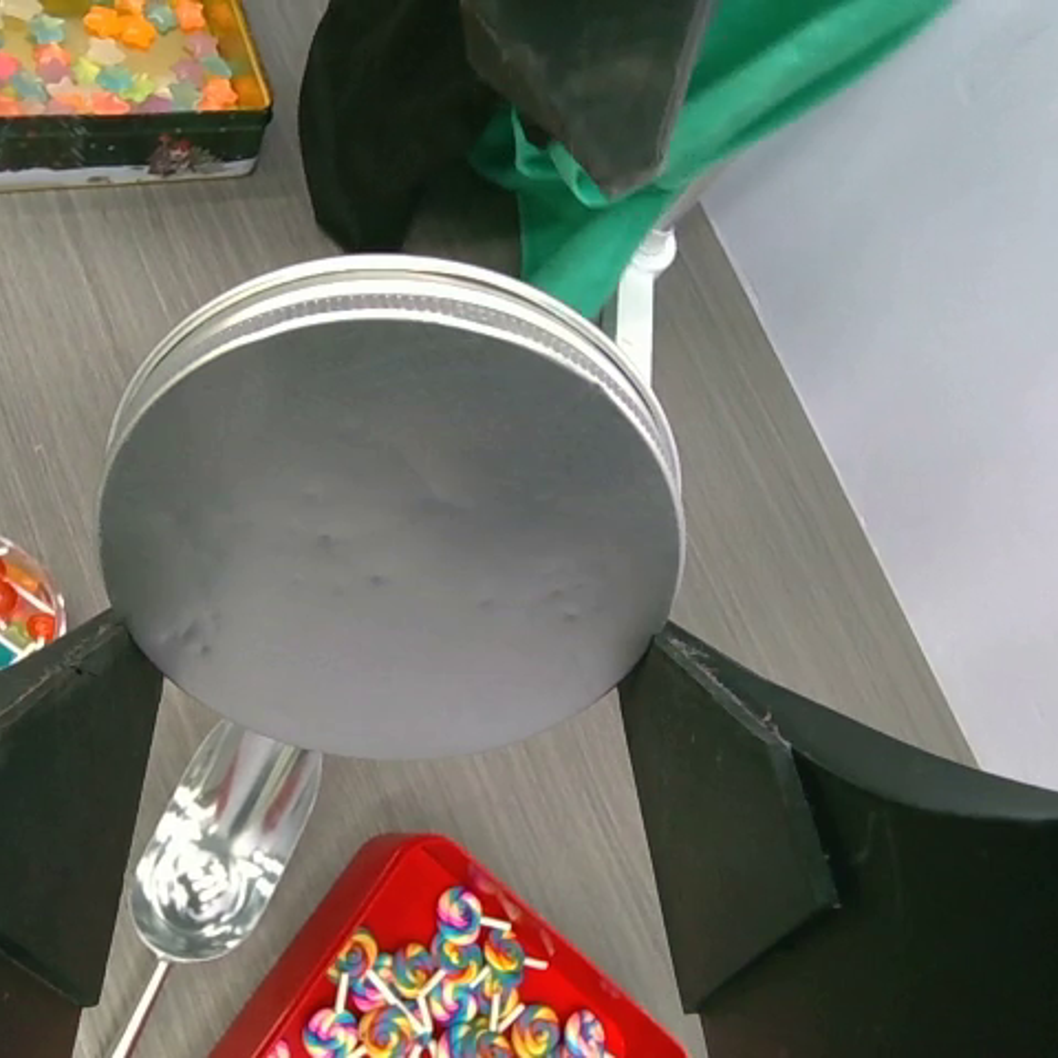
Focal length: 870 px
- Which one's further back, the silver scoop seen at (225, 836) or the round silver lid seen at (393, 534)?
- The silver scoop.
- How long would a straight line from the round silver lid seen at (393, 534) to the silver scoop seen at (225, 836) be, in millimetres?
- 319 millimetres.
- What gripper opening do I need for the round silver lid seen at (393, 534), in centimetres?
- 7.5 centimetres.
